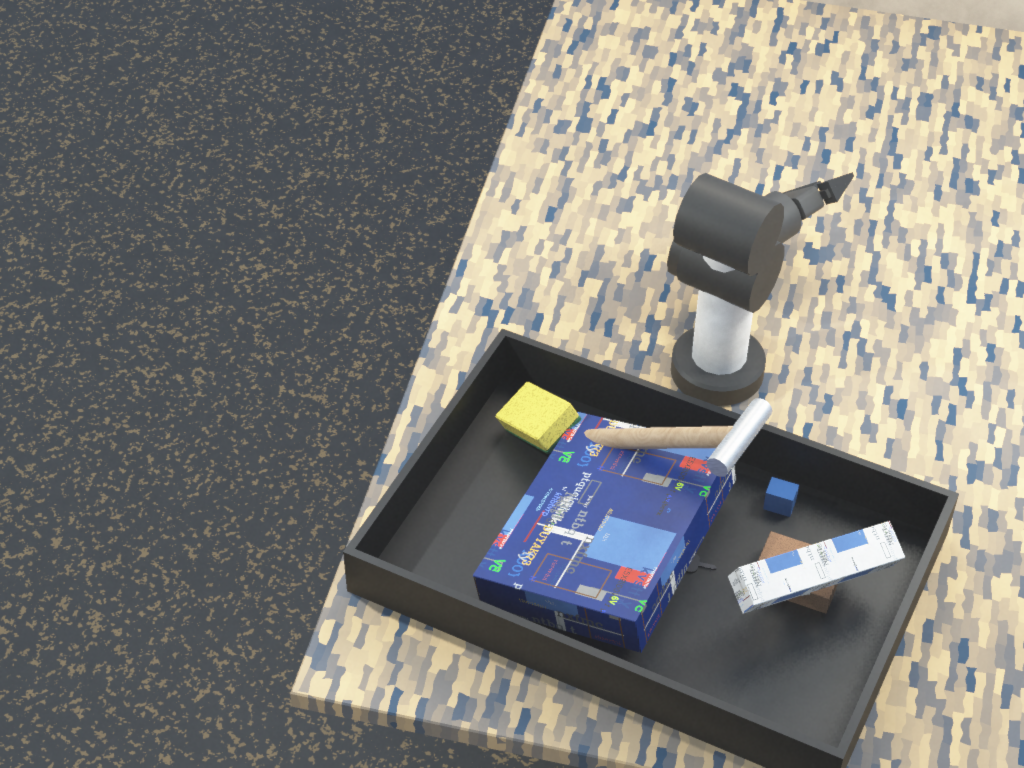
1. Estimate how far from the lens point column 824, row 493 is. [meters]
2.26
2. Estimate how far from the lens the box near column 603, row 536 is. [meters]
2.12
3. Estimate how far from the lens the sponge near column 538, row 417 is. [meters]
2.26
